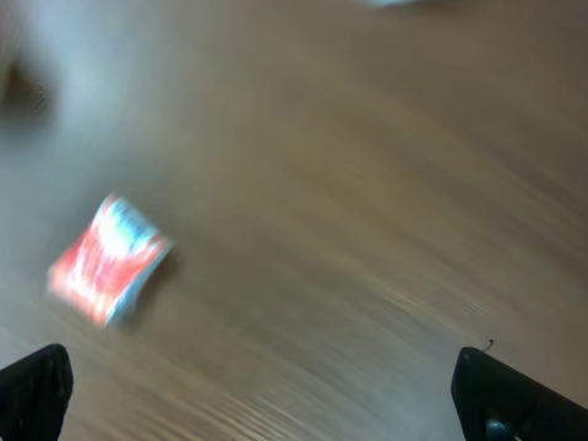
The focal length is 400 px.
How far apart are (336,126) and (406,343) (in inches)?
7.17

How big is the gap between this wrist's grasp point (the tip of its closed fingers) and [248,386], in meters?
0.23

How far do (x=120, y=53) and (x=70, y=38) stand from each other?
0.131ft

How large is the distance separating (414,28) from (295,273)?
226 millimetres

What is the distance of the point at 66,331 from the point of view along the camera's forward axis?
283mm

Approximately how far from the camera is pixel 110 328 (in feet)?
0.95

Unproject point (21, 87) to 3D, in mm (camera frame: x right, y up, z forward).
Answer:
(-208, 102, 285)

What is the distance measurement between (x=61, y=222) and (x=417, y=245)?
0.911ft

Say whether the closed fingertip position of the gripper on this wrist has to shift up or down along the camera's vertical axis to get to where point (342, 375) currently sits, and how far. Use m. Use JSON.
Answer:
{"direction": "down", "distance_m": 0.087}

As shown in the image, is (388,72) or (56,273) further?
(388,72)

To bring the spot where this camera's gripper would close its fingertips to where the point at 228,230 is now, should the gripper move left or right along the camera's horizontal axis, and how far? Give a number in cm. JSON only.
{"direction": "left", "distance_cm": 4.3}

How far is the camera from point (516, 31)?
352 mm

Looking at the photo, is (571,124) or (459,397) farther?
(571,124)

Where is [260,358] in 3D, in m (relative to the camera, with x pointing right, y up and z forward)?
(-0.026, -0.106, 0.305)

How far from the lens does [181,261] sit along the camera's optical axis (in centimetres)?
29.9

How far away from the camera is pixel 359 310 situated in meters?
0.32

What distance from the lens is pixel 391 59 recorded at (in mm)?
333

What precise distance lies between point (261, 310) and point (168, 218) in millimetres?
101

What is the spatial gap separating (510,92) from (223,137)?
0.24 meters

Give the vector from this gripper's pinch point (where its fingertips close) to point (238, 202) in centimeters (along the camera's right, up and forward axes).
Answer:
(-3.6, 4.8, 21.3)

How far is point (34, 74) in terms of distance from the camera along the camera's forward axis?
0.941 feet

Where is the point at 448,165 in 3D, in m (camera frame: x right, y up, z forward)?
(0.127, 0.045, 0.337)

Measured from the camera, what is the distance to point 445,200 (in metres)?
0.34

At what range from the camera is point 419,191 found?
332 millimetres

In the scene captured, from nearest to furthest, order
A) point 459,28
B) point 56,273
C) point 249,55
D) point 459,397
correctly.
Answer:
point 459,397 < point 56,273 < point 249,55 < point 459,28

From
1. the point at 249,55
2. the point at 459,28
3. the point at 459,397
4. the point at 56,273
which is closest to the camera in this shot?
the point at 459,397

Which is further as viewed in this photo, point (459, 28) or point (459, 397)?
point (459, 28)
